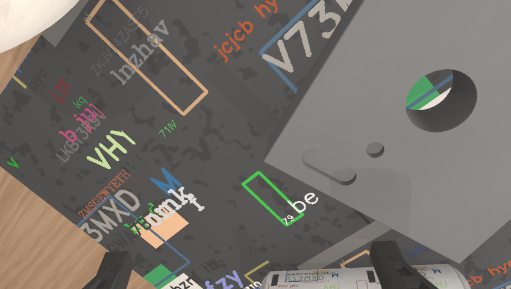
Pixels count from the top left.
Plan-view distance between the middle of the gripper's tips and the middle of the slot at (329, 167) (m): 0.031
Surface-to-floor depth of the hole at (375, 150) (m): 0.005
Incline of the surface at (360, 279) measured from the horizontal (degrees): 83
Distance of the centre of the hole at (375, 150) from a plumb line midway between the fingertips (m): 0.051
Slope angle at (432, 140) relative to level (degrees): 0
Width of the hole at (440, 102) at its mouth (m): 0.030
